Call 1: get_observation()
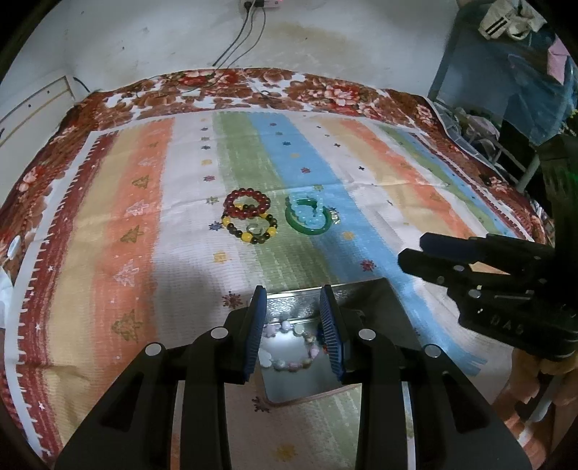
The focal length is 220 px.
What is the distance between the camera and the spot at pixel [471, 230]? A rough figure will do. The camera is 0.43 m from the spot at pixel [471, 230].
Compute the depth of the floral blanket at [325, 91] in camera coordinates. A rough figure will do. 0.83 m.
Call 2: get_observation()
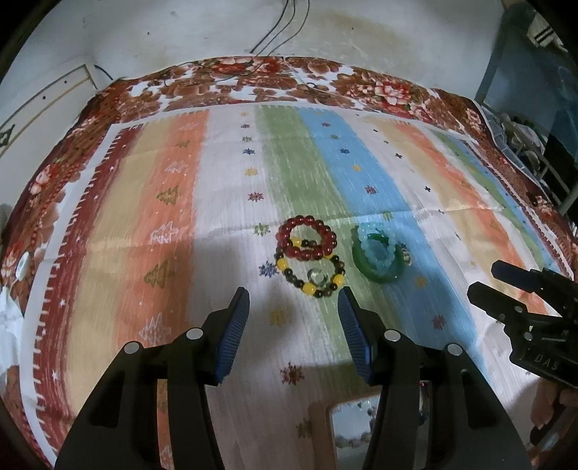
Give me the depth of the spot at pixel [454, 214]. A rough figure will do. Approximately 0.36 m.
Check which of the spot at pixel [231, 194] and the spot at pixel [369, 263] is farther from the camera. Looks like the spot at pixel [231, 194].
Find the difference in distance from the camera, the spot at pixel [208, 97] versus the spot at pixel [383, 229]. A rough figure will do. Just about 0.23 m.
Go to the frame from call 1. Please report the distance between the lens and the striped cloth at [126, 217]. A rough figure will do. The depth is 0.28 m.
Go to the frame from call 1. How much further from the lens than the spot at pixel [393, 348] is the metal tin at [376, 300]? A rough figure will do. Around 0.15 m, I think.
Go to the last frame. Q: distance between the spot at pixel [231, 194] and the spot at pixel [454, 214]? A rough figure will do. Roughly 0.41 m.
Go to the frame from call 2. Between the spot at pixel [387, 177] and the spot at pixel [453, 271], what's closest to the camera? Should be the spot at pixel [453, 271].
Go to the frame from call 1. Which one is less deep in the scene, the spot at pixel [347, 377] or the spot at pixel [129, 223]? The spot at pixel [347, 377] is closer to the camera.
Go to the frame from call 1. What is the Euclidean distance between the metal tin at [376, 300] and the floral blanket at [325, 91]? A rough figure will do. It's about 0.94 m.
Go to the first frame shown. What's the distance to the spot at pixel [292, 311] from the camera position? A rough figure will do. 0.21 m, roughly.
